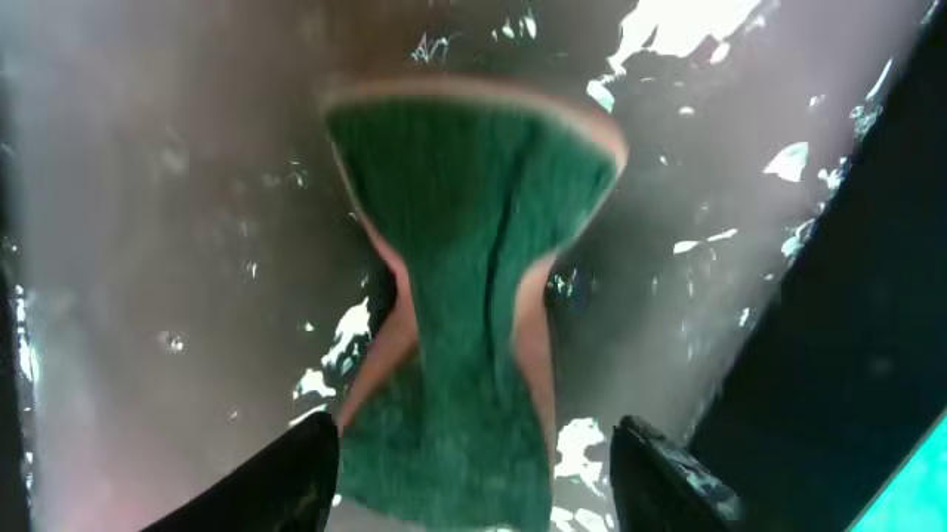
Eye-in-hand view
Operator: Does the extended centerline of the gripper come within 0.02 m of the sponge?
Robot: No
Operator: How far forward must the end effector still travel before its fingertips draw level with the sponge? Tell me briefly.
Robot: 0.01 m from the fingertips.
